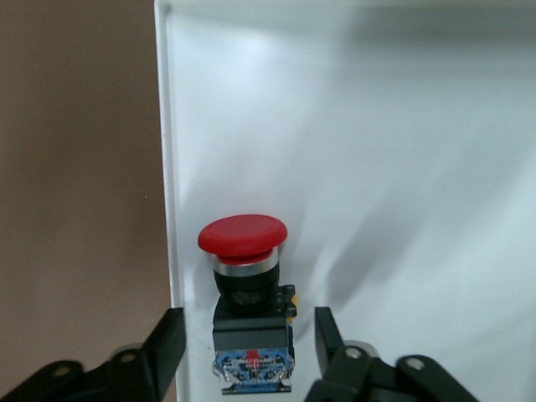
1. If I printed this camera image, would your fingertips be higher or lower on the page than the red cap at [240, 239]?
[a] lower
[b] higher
a
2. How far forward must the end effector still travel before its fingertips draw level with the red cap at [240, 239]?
8 millimeters.
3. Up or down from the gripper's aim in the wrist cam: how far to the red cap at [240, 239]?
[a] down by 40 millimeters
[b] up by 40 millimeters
b
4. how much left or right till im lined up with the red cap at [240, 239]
Left by 4 millimeters.
